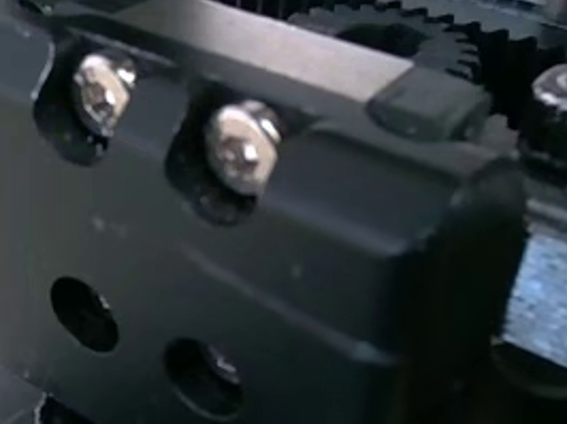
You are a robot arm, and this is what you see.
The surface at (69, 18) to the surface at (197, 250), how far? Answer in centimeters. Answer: 1.8 cm
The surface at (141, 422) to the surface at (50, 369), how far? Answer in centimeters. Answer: 0.8 cm
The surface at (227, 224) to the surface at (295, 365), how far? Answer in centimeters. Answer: 0.9 cm
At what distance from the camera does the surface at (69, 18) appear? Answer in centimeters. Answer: 5.5 cm
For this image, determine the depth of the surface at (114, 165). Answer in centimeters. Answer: 5.1 cm
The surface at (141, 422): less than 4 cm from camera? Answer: Nope
